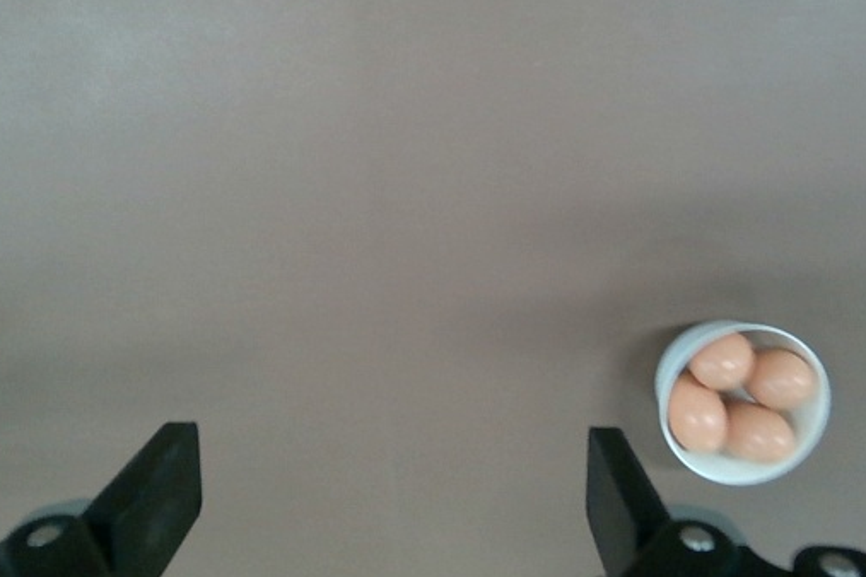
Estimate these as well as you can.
<question>When sorting by increasing size, is it an error if the orange-brown egg at [696, 410] comes later than the bowl at [808, 419]?</question>
<answer>Yes</answer>
<question>Is this statement false or true: the bowl at [808, 419] is larger than the orange-brown egg at [696, 410] in real life?</question>
<answer>True</answer>
<question>In a vertically flipped version of this photo, is the orange-brown egg at [696, 410] on the right or left?</question>
<answer>Right</answer>
<question>If arms enter from the left and right edges of the photo and the nearer arm always does the grasp, should the right arm take the orange-brown egg at [696, 410]?</question>
<answer>Yes</answer>
